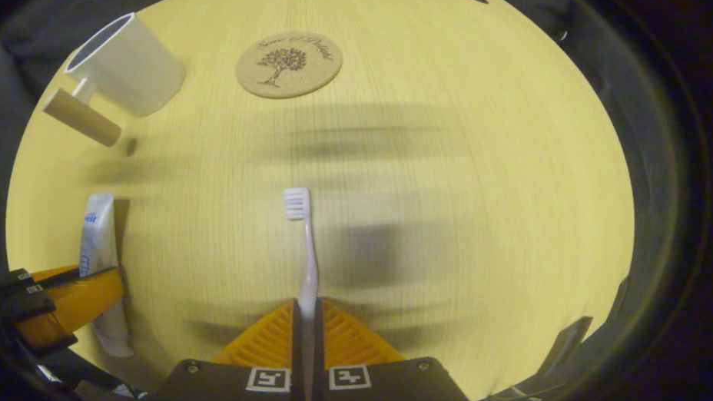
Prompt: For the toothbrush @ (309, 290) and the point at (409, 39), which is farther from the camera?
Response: the point at (409, 39)

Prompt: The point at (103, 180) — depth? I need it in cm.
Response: about 14.6 centimetres

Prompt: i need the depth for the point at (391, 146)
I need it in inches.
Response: about 6.7 inches

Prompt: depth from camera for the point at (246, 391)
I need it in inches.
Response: about 2.0 inches

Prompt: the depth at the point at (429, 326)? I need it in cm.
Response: about 14.4 centimetres

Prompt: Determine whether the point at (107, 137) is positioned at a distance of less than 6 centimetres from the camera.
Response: no

